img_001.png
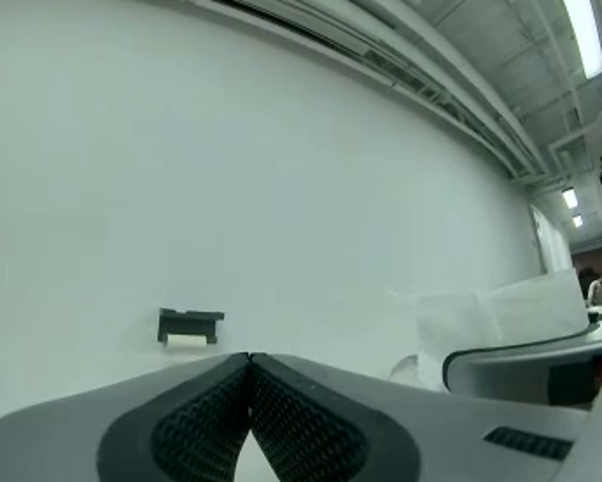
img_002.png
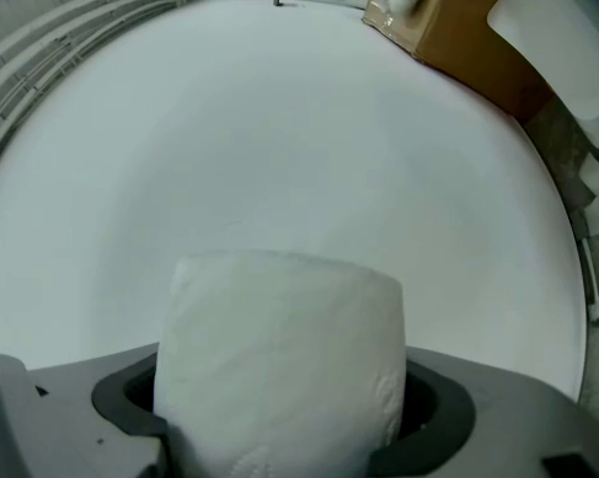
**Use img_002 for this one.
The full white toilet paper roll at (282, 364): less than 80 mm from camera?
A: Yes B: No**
A

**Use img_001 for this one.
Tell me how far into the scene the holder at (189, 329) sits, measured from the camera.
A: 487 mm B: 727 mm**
B

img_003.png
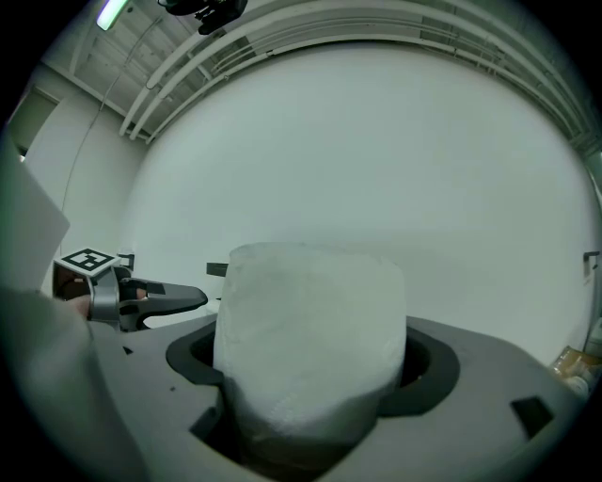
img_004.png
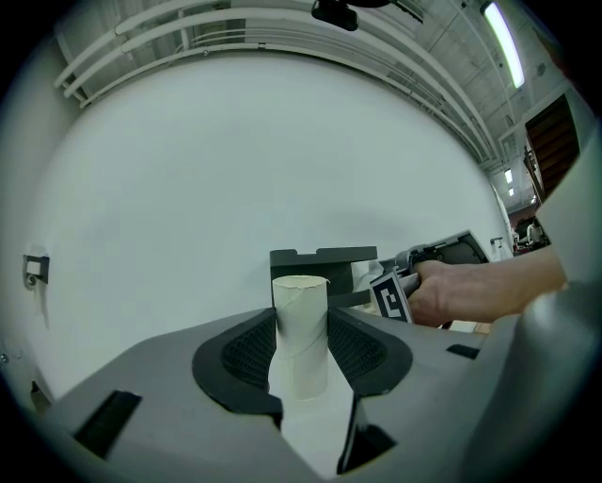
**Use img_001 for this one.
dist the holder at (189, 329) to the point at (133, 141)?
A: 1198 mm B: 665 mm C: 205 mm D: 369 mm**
B

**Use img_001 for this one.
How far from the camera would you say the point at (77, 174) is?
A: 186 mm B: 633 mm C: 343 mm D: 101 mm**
B

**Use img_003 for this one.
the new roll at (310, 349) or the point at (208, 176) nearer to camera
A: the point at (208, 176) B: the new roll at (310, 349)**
B

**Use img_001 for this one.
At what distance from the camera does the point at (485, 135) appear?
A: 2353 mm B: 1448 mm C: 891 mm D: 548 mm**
A

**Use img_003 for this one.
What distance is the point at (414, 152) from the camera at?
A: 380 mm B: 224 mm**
B

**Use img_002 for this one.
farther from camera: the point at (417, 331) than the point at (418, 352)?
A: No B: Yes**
B

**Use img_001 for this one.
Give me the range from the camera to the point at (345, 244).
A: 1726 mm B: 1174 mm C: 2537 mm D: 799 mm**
B

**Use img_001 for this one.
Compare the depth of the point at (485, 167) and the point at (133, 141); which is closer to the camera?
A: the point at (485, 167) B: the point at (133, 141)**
B

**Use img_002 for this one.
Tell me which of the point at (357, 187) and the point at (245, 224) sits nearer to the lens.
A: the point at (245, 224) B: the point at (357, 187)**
A

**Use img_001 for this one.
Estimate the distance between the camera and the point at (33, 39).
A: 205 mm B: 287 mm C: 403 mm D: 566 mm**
D

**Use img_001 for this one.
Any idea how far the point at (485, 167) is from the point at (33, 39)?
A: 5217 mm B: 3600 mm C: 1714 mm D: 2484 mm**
B

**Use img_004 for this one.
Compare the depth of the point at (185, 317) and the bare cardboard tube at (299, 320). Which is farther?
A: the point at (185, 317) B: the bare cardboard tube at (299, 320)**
A

